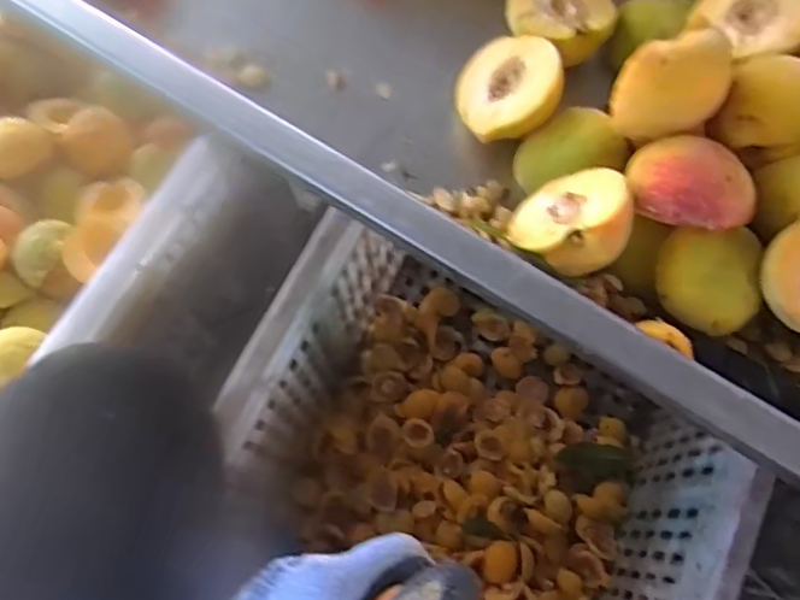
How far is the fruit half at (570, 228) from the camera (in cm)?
34.2
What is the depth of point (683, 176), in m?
0.307
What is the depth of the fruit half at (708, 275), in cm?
33.5
